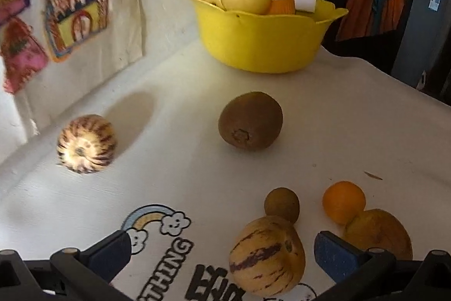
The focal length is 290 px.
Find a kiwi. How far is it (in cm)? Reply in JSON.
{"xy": [250, 120], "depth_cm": 24.0}
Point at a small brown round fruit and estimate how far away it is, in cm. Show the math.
Pixel: (281, 204)
Edge pixels: (265, 198), (299, 209)
Span in the image = sqrt((299 - 265)^2 + (209 - 198)^2) = 36 px
Actual span: about 2.7 cm
Depth = focal length * actual span / span in the image = 290 * 2.7 / 36 = 21.8 cm
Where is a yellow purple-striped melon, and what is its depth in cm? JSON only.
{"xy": [267, 256], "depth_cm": 15.0}
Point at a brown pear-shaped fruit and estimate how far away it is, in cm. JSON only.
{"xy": [379, 233], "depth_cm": 15.4}
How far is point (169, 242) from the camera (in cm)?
19.8
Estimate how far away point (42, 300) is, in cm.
5.8
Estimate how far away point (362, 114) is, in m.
0.33
